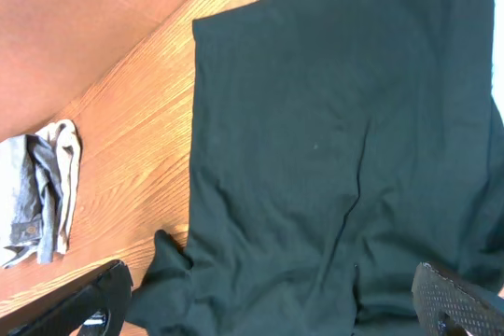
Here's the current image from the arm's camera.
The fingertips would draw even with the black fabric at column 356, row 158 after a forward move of 0.267 m.
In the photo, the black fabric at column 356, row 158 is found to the right of the gripper.
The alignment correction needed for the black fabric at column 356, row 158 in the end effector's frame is 0.100 m to the right and 0.072 m down.
